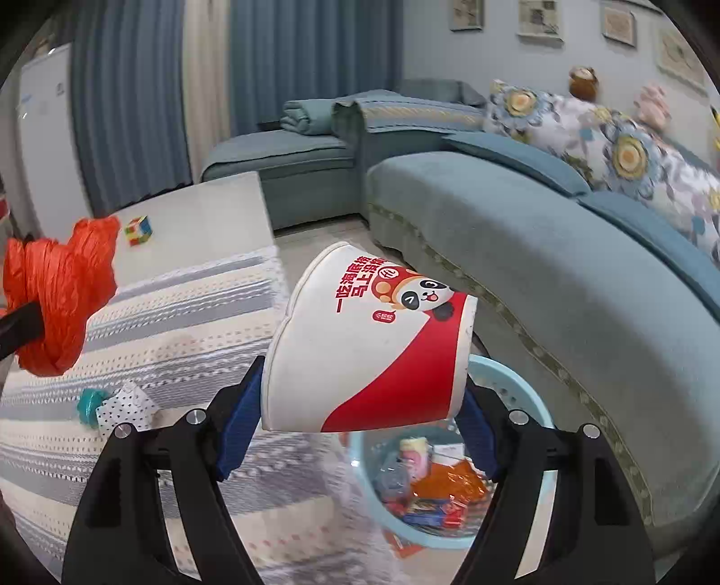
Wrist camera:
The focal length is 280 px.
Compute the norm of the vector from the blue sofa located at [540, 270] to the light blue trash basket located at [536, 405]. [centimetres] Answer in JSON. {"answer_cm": 31.2}
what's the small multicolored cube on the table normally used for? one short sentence It's a twisty puzzle toy that you solve by lining up the colors on each face.
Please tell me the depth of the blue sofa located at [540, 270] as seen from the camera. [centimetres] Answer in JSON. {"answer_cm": 49.5}
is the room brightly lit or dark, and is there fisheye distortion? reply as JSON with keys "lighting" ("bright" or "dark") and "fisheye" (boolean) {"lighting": "bright", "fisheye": true}
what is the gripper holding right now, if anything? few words a white and red paper cup
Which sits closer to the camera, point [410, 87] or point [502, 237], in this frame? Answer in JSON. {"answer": "point [502, 237]"}
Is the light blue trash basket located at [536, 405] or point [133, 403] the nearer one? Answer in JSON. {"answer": "point [133, 403]"}
